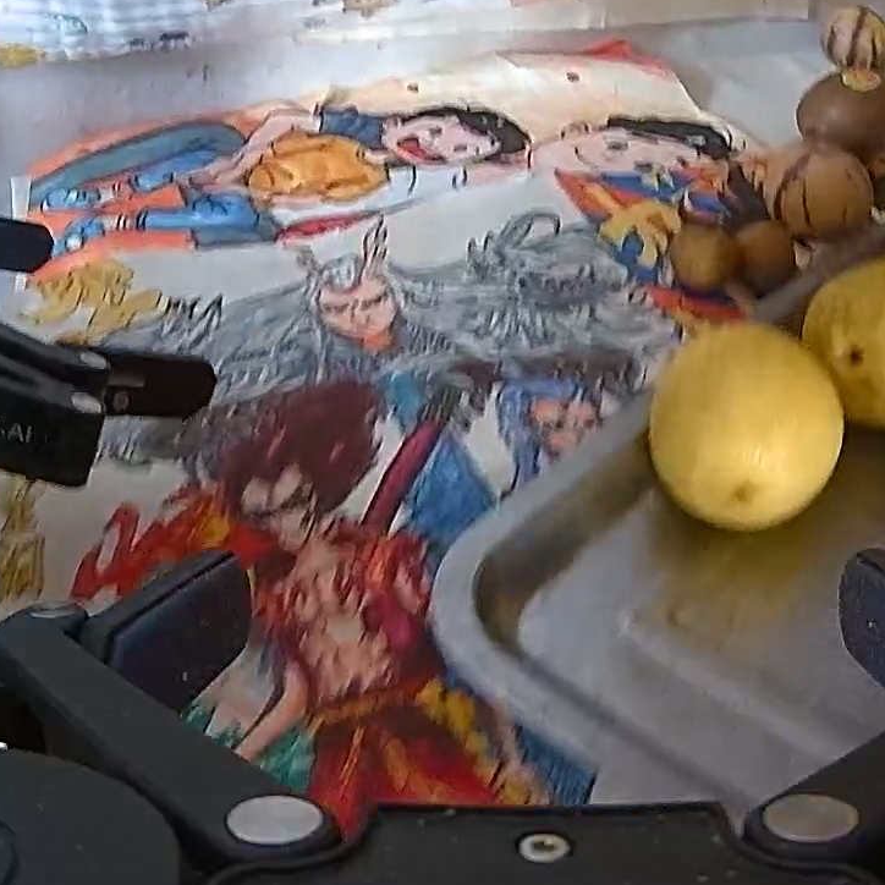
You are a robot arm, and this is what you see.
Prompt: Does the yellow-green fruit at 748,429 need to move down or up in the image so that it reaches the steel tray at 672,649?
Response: Down.

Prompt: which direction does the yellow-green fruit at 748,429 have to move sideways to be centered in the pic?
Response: Left.

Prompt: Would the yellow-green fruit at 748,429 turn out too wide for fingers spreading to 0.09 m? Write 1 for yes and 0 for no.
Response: 0

